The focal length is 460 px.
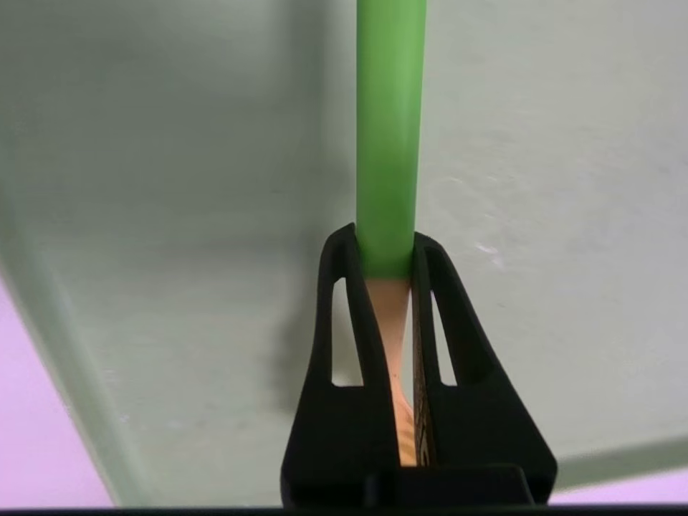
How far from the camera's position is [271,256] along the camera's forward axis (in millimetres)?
153

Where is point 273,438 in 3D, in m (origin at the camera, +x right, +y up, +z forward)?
(-0.029, -0.073, 0.186)

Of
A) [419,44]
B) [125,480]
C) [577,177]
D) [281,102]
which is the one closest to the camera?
[419,44]

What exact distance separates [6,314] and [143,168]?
72mm

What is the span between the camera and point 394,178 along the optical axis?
124 mm

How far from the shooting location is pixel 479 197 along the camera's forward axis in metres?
0.153

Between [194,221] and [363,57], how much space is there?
0.072m

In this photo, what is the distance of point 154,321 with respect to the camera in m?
0.158

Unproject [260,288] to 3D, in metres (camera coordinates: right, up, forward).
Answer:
(-0.028, -0.010, 0.158)

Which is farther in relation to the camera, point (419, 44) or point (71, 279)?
point (71, 279)

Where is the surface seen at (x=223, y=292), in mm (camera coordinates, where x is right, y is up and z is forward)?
(-41, -12, 157)

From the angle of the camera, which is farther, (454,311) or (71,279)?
(71,279)

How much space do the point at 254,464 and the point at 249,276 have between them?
87 millimetres

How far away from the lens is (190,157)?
13.7 centimetres

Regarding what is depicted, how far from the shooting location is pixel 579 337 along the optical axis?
7.19 inches

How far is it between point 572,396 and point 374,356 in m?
0.135

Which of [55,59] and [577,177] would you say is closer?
[55,59]

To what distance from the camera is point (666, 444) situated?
0.214 m

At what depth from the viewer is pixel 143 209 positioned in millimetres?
142

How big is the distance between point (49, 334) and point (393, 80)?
0.458 ft

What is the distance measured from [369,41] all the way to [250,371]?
11.9 cm

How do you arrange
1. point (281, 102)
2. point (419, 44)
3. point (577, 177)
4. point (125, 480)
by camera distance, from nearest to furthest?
point (419, 44), point (281, 102), point (577, 177), point (125, 480)

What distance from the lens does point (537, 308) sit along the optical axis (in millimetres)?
174
